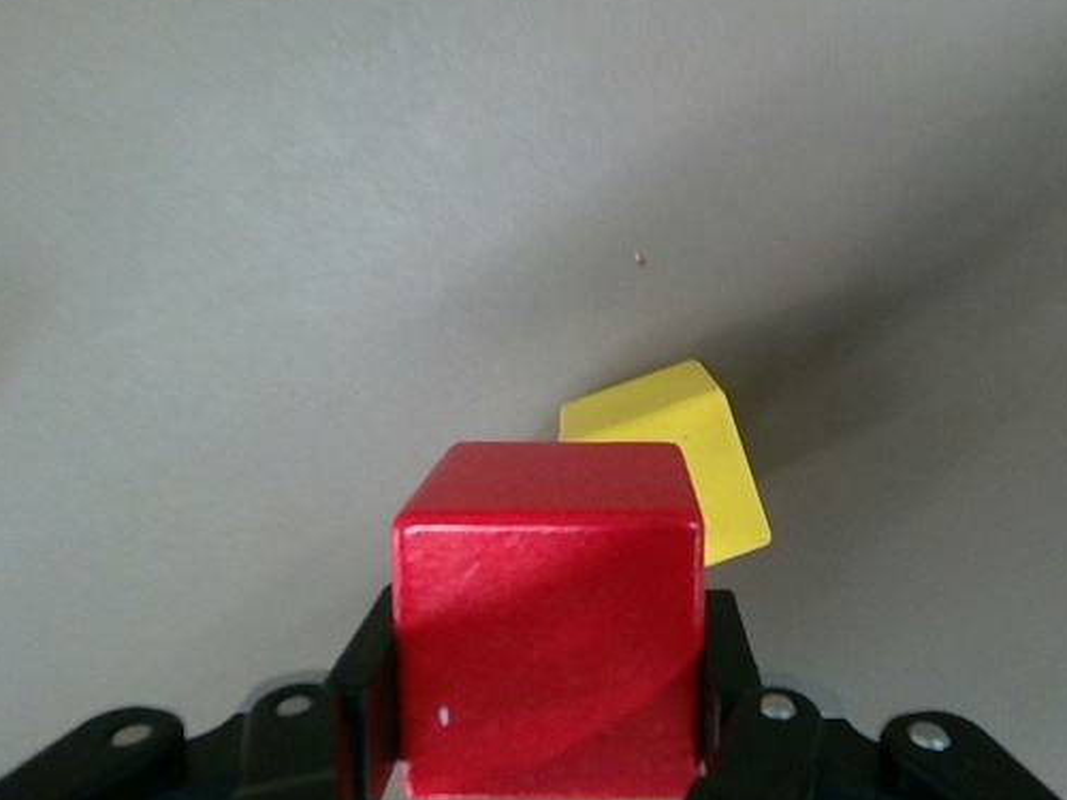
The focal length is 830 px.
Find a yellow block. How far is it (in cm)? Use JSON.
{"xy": [722, 464], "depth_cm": 24.1}
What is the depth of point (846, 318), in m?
0.287
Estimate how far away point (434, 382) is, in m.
0.283
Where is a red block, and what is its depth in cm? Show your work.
Position in the image: (547, 619)
Edge pixels: (393, 623), (703, 620)
Apparent span = sqrt((703 - 393)^2 + (623 - 620)^2) = 310 px
Real span ≈ 5.1 cm
Depth = focal length * real span / apparent span = 830 * 5.1 / 310 = 13.7 cm
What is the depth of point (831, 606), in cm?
30.1
